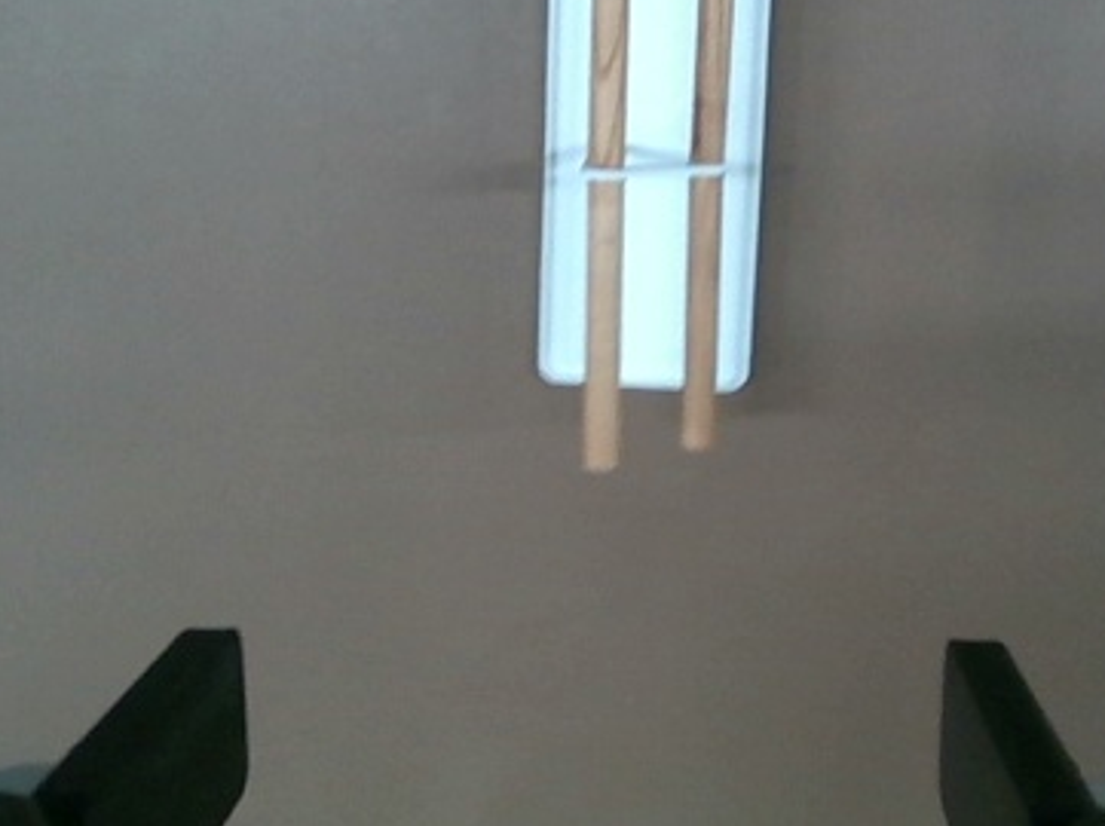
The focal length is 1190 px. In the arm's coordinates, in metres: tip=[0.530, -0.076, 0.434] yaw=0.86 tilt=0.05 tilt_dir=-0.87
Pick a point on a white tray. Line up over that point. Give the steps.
White tray: pixel (656, 169)
Spot straight below the gripper: (655, 276)
Offset right in the picture ≈ 0.002 m
Offset up in the picture ≈ 0.054 m
Picture right, in the arm's axes = (cos(yaw), sin(yaw)) = (cos(0.86), sin(0.86)) = (0.652, 0.758)
Picture up, in the arm's axes = (-sin(yaw), cos(yaw)) = (-0.758, 0.652)
Move = offset right × picture right + offset up × picture up = 0.002 × (0.652, 0.758) + 0.054 × (-0.758, 0.652) = (-0.040, 0.037) m
Target = tip + move = (0.530, -0.076) + (-0.040, 0.037) = (0.490, -0.039) m
Length of the move = √((-0.040)² + 0.037²) = 0.054 m
Lined up before moving (within 0.02 m)? 0.054 ≥ 0.02, so no
